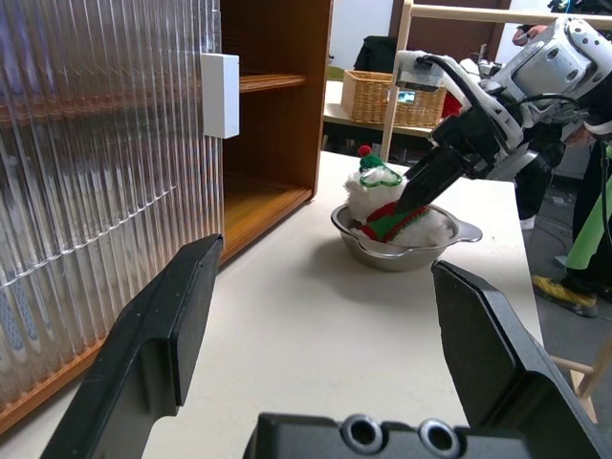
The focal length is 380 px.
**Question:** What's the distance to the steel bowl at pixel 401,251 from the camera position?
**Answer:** ~34.8 cm

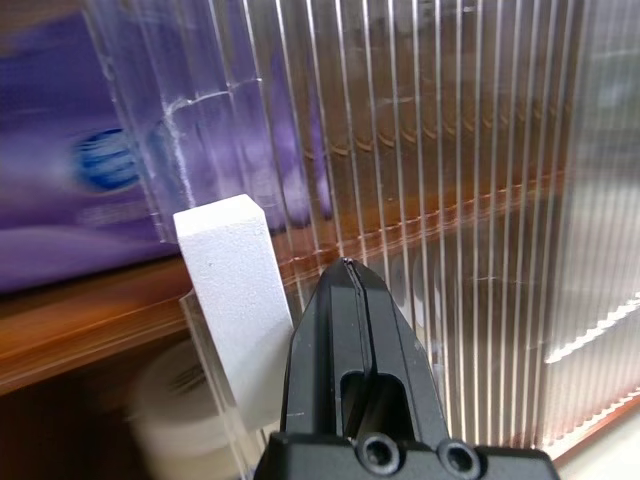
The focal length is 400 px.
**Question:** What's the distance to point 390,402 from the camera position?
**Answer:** ~7.0 cm

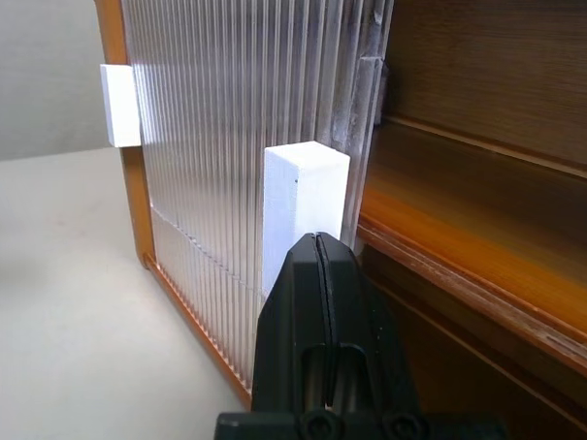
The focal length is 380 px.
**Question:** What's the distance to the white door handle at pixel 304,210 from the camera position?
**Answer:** ~10.4 cm

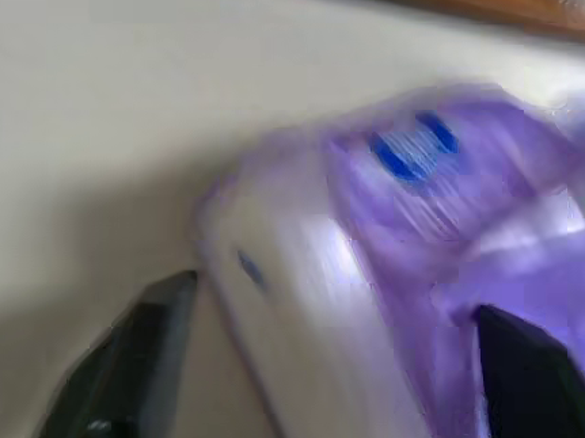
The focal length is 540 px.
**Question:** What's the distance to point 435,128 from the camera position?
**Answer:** ~15.2 cm

